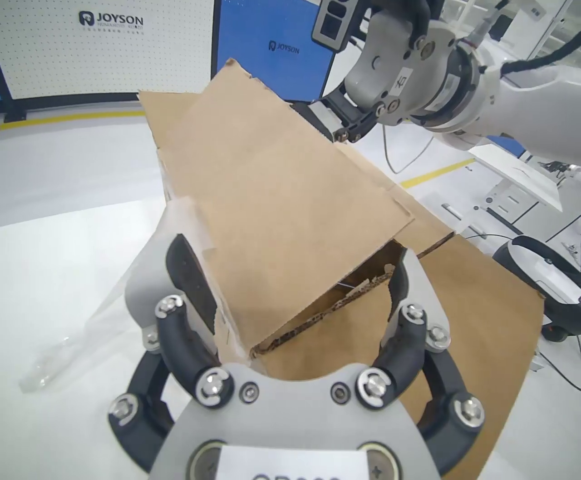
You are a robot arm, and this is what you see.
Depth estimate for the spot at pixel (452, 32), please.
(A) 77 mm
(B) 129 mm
(B)
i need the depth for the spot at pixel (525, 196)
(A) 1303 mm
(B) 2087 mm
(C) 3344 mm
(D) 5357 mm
(B)
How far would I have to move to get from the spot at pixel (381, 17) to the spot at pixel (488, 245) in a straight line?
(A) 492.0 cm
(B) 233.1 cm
(B)
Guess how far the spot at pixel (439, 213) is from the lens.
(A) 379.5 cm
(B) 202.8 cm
(B)
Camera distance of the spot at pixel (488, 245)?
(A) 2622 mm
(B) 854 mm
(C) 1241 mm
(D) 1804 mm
(D)
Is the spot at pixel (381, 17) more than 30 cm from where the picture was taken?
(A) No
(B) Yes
(A)
